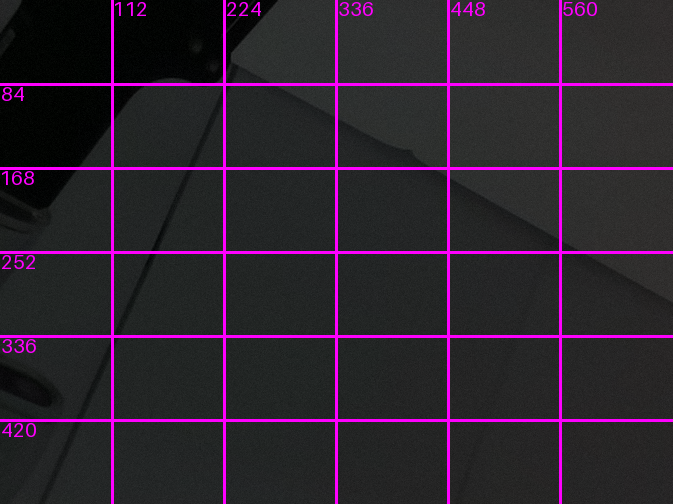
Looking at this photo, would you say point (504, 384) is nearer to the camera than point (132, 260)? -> No
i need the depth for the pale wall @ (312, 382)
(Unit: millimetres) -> That's 944 mm.
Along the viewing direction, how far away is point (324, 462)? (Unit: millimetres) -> About 945 mm.
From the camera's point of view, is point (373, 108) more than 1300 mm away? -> No
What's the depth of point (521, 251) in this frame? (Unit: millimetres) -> Somewhere near 1040 mm.
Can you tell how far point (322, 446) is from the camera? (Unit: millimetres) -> It's roughly 945 mm from the lens.
